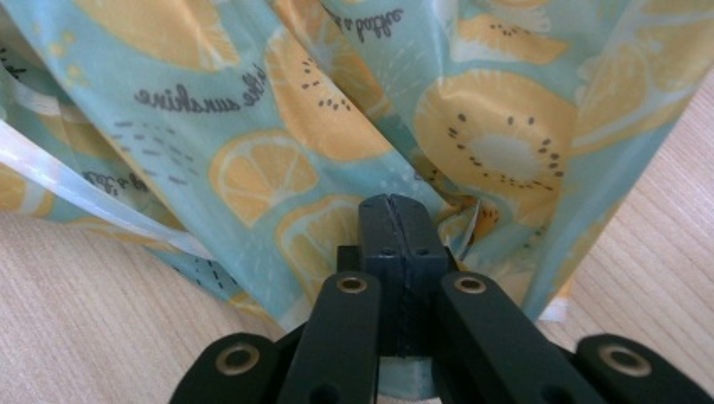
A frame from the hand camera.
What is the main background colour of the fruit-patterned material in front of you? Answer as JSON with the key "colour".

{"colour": "light blue-green"}

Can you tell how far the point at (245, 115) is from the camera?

0.101 m.

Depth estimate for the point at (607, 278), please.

0.125 m.

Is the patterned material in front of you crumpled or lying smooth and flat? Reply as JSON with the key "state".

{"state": "crumpled"}

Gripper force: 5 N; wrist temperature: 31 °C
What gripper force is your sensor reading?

5 N

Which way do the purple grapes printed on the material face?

The material is printed with yellow-orange fruit such as citrus slices, not purple grapes.

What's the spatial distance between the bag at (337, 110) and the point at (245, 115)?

0.026 m.

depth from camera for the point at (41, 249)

0.121 m.

